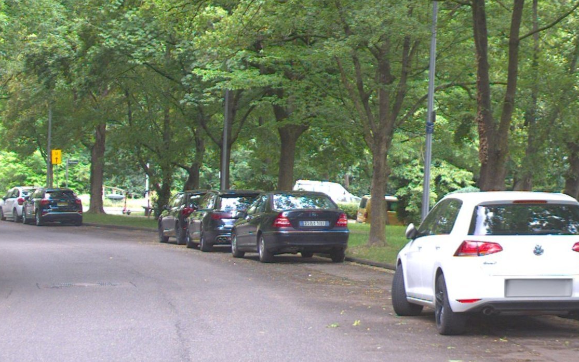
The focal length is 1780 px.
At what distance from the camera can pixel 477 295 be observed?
17.6 m

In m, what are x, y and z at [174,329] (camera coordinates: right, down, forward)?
(-1.22, 1.57, 18.97)

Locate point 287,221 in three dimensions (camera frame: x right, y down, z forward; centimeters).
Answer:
(-3, 77, 3440)

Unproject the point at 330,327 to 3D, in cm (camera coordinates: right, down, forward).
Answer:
(44, 156, 1909)

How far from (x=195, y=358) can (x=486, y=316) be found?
148 inches

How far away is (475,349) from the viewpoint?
1657cm

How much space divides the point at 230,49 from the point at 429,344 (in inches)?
955

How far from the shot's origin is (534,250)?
57.5 feet

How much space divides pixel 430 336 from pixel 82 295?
802 cm

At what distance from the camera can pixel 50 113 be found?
77203mm

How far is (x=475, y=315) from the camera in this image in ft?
58.4

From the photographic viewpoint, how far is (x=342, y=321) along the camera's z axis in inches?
782

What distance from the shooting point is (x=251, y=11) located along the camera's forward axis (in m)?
41.0

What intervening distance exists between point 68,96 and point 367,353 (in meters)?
60.6

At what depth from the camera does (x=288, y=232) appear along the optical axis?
34.4 m

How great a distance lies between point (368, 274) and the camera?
2995 cm
